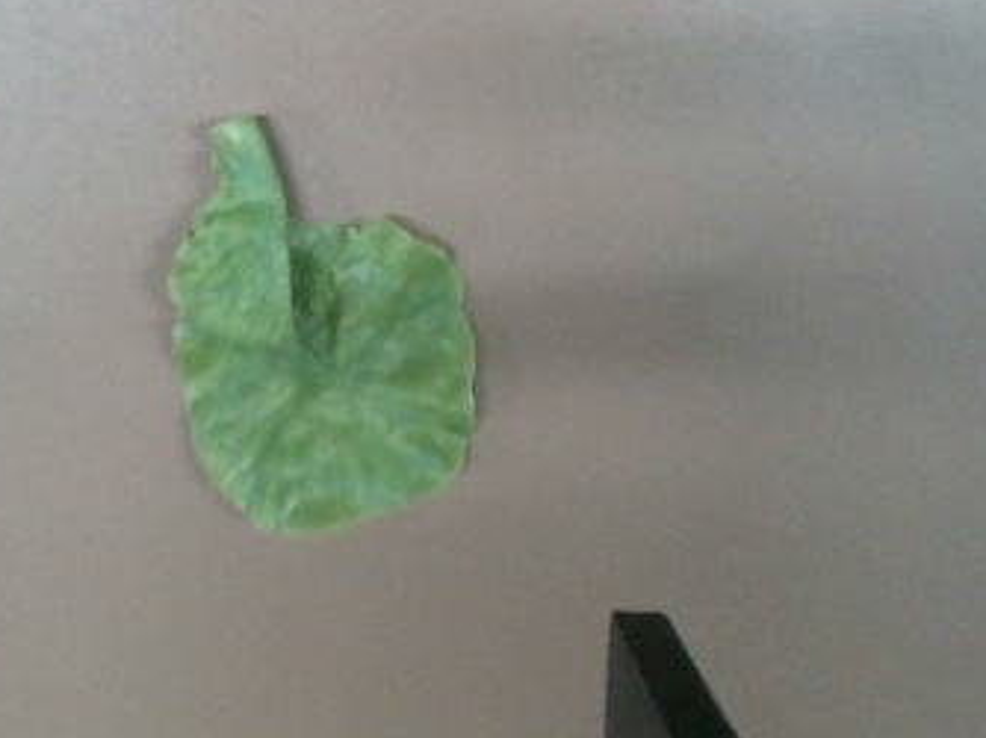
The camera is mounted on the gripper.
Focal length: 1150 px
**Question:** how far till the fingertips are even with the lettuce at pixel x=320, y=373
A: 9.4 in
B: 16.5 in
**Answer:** A

